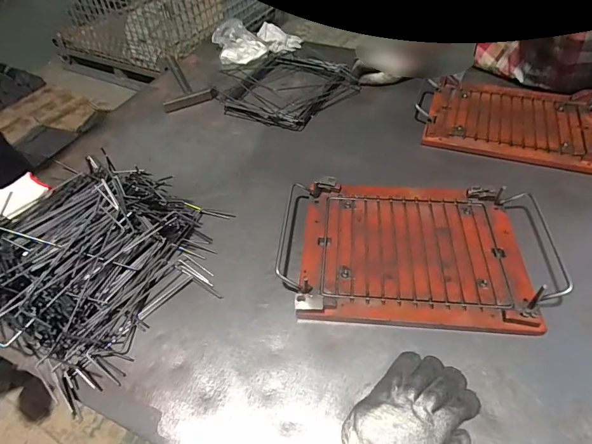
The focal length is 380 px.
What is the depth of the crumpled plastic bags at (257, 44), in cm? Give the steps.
Endpoints: (211, 41), (302, 41)
True size ≈ 24.0 cm
Apparent size = 302 - 211 = 91 px
Distance = focal length · true size / apparent size = 380 · 24.0 / 91 = 100.2 cm
